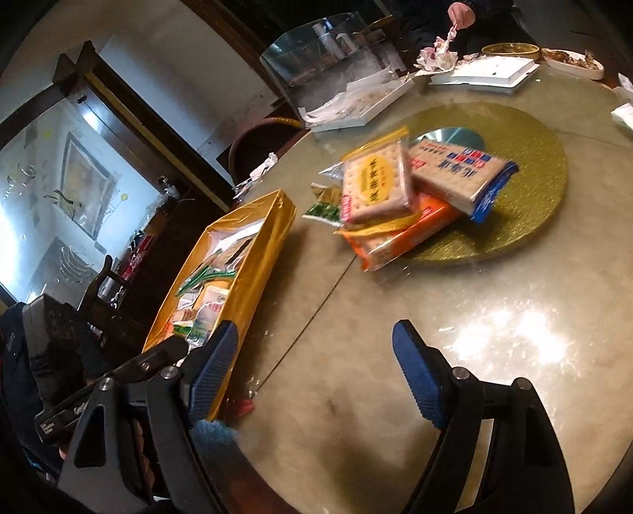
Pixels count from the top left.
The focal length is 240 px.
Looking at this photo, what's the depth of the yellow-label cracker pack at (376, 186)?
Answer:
196 mm
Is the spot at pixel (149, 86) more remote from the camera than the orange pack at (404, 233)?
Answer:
Yes
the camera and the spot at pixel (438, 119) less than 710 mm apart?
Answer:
Yes
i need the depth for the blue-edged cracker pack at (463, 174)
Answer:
154 mm
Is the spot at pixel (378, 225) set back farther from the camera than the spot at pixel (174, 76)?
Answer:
No
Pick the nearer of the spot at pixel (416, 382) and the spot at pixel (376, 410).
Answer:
The spot at pixel (416, 382)
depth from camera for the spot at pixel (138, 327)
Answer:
813 mm
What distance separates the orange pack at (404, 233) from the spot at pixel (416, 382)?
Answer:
131 mm
